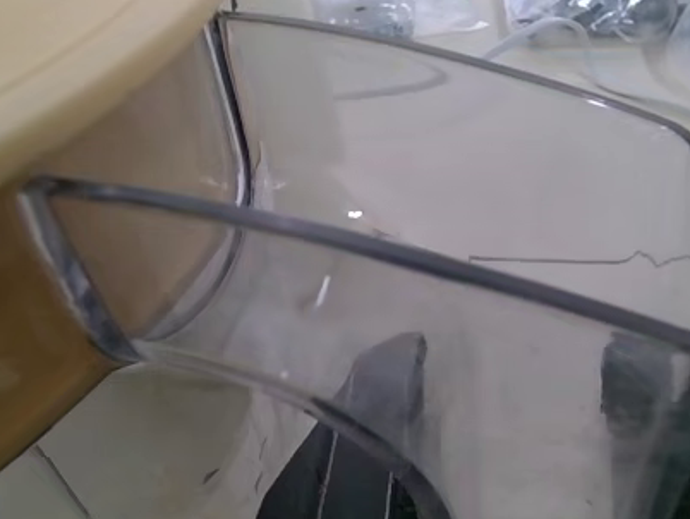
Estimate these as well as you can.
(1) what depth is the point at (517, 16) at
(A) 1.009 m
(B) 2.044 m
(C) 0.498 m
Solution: (C)
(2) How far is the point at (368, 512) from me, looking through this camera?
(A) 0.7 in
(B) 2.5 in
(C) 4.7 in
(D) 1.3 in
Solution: (B)
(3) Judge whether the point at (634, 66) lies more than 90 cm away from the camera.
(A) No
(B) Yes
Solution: (A)
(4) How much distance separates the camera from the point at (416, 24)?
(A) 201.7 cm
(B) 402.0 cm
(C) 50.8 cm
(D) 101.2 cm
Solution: (C)
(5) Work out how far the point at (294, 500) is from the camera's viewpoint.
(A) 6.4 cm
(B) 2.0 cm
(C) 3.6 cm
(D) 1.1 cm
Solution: (A)
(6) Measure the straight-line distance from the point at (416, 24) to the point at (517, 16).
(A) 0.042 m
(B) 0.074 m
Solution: (B)
